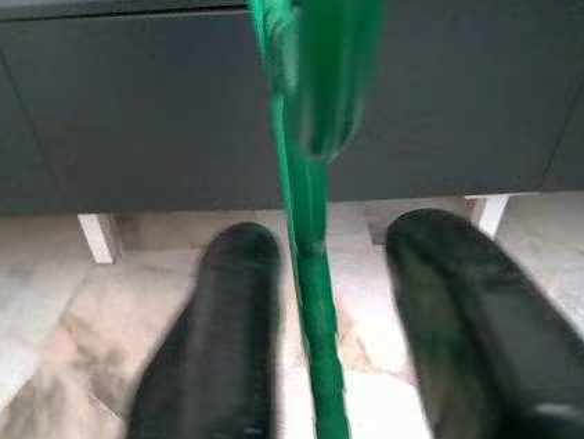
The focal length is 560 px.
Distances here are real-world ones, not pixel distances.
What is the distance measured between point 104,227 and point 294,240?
1027 mm

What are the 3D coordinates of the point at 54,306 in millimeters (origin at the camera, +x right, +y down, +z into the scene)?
(-451, 164, 1022)

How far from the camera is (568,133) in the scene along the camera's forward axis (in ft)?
2.754

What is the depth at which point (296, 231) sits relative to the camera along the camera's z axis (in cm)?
9.9

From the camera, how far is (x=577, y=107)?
80.9cm

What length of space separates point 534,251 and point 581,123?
1.086ft

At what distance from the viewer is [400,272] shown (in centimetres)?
9.5

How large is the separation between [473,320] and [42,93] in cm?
78.8

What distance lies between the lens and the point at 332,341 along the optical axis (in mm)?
95

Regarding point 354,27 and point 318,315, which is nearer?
point 354,27

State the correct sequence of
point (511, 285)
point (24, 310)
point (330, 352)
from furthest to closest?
point (24, 310)
point (330, 352)
point (511, 285)

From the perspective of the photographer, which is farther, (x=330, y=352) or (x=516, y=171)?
(x=516, y=171)

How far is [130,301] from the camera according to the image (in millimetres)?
1028

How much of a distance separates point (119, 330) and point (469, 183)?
0.650m

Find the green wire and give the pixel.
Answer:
(313, 349)

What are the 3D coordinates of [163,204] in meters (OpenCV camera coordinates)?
(-0.207, -0.026, 0.892)

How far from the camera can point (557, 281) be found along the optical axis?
40.82 inches

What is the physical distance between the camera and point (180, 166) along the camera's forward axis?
0.842m
